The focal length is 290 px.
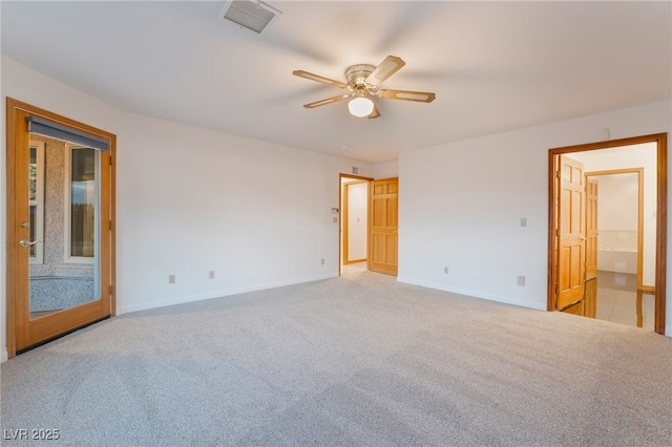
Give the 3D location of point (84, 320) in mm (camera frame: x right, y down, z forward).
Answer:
(-2678, 1034, 3109)

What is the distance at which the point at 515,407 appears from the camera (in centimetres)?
183

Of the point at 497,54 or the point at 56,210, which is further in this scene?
the point at 56,210

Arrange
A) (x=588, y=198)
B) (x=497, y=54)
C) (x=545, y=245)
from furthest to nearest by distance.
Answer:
(x=588, y=198), (x=545, y=245), (x=497, y=54)

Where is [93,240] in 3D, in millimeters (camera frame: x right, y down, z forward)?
(-2744, 196, 3311)

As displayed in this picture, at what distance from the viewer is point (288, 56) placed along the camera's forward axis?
2.28m

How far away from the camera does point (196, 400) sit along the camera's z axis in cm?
188

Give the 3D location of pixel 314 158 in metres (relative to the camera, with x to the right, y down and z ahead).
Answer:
(-0.40, -1.21, 5.48)

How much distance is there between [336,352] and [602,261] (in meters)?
7.69

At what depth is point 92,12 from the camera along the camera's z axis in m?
1.82

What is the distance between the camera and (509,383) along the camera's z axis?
6.87 feet

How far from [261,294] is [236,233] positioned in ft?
3.32

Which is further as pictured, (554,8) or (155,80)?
(155,80)

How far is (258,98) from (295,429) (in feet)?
9.55

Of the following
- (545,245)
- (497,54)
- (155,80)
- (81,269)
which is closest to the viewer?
(497,54)

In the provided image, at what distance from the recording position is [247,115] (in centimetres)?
362

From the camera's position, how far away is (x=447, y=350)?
8.57ft

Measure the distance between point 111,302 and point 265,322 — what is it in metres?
1.85

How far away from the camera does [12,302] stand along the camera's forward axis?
2434mm

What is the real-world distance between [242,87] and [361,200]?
5273 millimetres

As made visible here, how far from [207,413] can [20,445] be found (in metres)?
0.91

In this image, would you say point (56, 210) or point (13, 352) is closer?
point (13, 352)

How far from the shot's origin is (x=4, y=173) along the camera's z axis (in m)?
2.38
